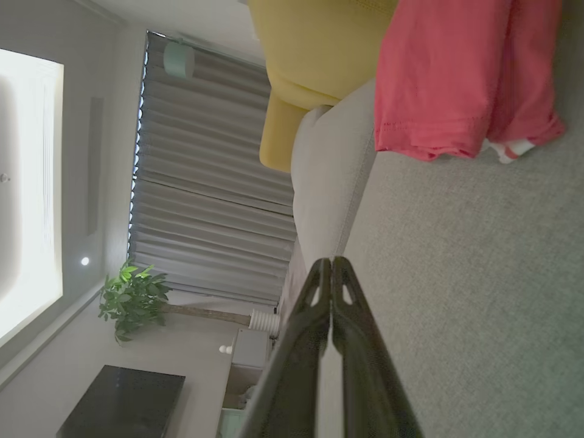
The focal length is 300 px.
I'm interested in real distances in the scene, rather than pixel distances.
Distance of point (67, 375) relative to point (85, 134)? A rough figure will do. 2.3 meters.
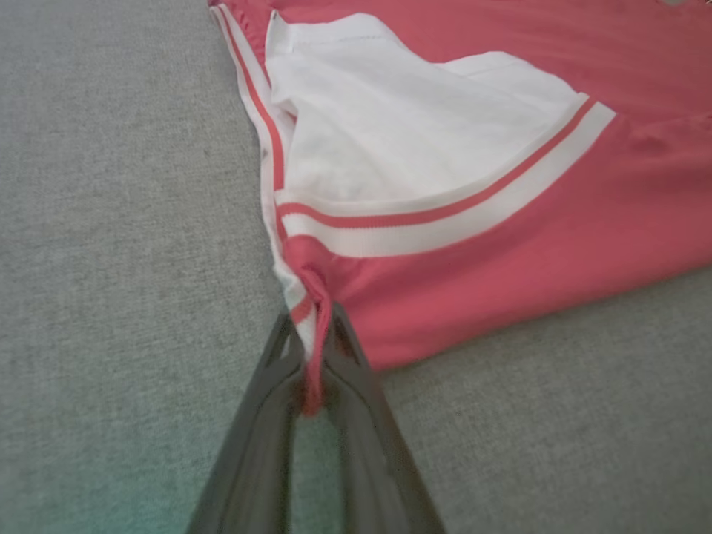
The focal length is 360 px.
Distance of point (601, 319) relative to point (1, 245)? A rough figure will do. 0.2 meters.
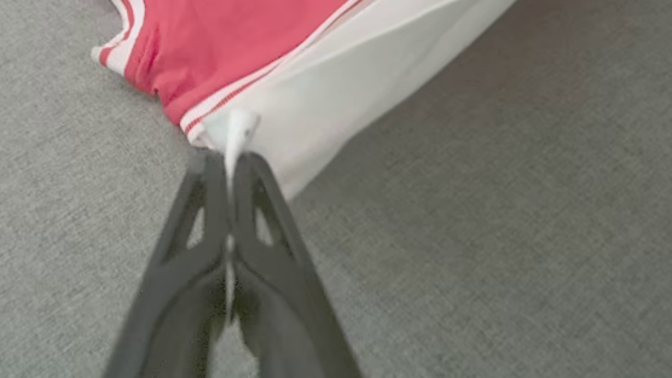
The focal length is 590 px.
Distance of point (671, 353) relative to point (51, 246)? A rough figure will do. 0.2 meters.
